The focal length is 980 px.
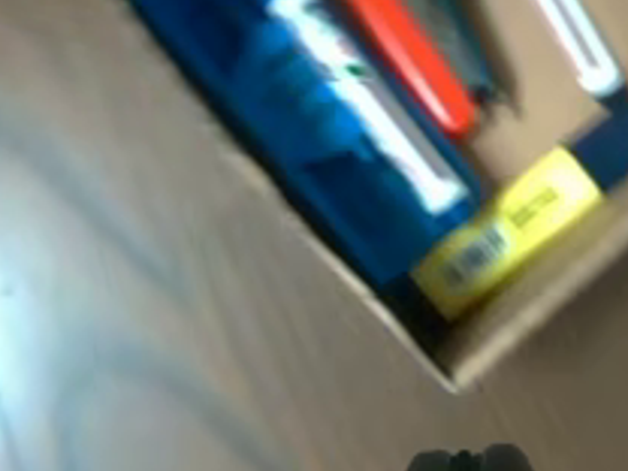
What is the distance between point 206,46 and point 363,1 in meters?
0.059

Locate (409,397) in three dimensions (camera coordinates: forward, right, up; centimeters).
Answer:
(37.1, 3.7, -6.0)

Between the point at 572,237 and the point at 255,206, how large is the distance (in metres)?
0.120

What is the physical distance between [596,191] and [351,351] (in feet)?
0.359

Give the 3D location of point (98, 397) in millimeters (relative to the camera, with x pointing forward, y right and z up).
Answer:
(376, -75, -57)

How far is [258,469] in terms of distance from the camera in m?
0.372

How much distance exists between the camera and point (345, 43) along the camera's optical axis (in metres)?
0.340

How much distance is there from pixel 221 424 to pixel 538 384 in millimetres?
118

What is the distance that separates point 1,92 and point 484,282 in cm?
19.4

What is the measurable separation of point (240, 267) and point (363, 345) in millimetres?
55

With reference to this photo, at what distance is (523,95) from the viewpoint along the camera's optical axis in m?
0.375

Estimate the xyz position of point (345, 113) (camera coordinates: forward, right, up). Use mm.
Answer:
(348, 12, 44)

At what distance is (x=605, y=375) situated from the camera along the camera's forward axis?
0.368 metres

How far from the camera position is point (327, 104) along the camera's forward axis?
349mm

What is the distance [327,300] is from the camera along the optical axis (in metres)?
0.375

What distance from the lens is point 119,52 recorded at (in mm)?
385

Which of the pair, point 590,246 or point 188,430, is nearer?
point 590,246

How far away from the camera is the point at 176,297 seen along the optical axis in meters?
0.377

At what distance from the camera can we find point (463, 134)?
1.210ft
